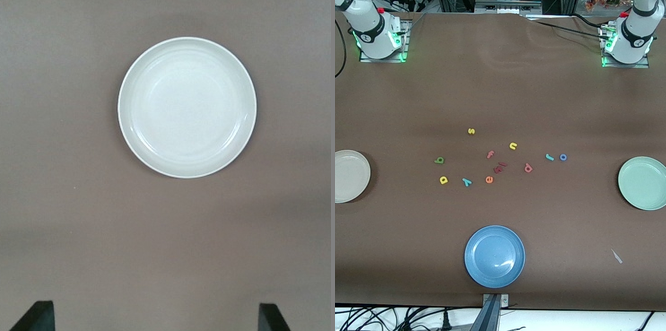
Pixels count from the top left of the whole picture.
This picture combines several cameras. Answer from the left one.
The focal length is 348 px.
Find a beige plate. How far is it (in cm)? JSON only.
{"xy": [186, 107], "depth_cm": 51.1}
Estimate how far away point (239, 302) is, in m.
0.62
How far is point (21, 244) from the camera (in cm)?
57.2
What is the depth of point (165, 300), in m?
0.61
